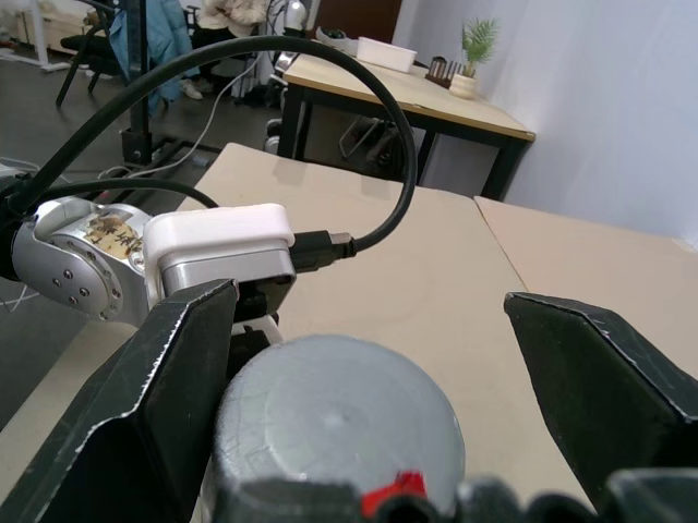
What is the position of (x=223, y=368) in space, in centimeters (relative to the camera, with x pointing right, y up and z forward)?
(-2.2, -2.0, 7.8)

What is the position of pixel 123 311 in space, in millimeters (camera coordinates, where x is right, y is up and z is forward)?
(-119, -27, 232)

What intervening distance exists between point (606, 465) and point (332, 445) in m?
0.045

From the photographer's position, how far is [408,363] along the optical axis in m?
0.087

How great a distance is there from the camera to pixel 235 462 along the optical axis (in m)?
0.066

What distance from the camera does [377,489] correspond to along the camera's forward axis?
0.063 meters

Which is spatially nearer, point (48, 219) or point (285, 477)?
point (285, 477)

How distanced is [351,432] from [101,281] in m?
0.194

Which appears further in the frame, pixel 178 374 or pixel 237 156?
pixel 237 156

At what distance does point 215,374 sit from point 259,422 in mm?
11

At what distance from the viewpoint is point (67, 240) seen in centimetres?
21.8

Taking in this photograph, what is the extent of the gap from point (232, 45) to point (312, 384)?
0.399ft

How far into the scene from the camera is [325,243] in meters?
0.163

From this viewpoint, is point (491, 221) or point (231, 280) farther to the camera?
point (491, 221)

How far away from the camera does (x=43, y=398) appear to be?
228 mm

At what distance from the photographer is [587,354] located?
72mm

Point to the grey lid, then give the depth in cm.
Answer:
[338, 420], 7.6 cm

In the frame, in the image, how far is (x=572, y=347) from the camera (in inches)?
3.01
